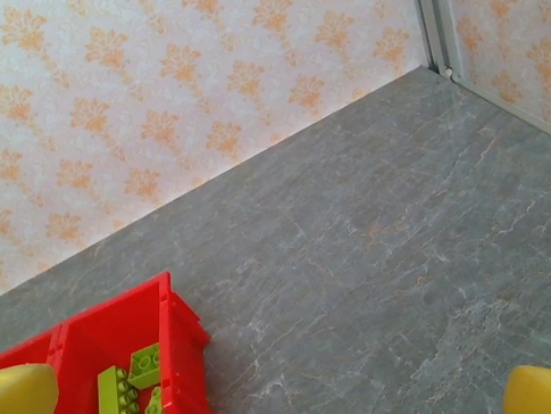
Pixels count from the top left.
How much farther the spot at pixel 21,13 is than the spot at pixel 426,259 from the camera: 131 mm.
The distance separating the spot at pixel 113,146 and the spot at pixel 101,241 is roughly 147 mm.
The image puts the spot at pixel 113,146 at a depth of 642 mm.
